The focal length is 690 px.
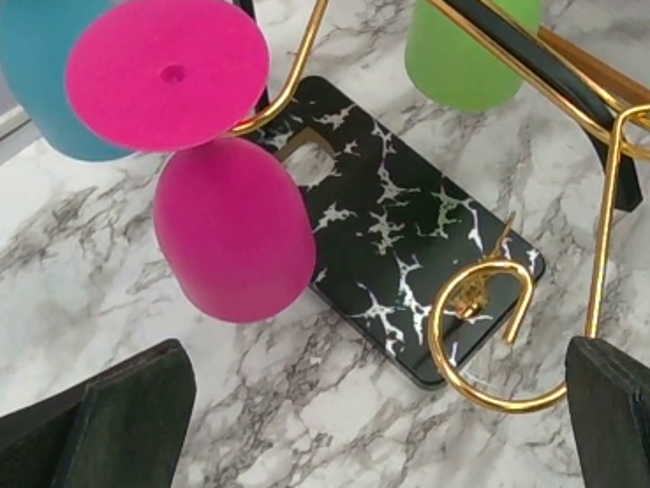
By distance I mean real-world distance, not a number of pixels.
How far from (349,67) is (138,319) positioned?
285 mm

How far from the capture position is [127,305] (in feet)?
1.77

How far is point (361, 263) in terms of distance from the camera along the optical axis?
0.52 m

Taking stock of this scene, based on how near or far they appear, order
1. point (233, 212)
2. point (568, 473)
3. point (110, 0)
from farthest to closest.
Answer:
point (568, 473)
point (110, 0)
point (233, 212)

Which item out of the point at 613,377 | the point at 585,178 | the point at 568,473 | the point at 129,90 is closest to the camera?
the point at 613,377

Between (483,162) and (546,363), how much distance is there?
0.591 feet

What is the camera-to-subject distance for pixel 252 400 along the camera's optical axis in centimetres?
50.2

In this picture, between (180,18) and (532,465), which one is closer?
(180,18)

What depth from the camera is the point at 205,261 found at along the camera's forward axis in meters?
0.35

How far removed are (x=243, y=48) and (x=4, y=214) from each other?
15.08 inches

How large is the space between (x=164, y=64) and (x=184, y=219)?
0.280ft

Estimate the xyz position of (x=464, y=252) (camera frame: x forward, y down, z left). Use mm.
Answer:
(522, 7, -107)

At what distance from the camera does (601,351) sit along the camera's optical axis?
0.413 feet

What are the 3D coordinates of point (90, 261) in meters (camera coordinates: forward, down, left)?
(0.559, 0.014, 0.179)

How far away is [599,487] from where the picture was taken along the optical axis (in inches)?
4.73

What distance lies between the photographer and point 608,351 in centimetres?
12.5

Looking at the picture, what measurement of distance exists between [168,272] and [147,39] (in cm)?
29.4

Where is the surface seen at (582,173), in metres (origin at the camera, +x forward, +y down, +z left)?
(0.570, -0.061, -0.219)

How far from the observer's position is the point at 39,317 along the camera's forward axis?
540 mm

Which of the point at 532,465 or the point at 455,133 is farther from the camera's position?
the point at 455,133

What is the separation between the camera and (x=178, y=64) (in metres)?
0.28

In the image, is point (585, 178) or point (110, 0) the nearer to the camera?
point (110, 0)

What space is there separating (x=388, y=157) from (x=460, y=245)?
96 mm
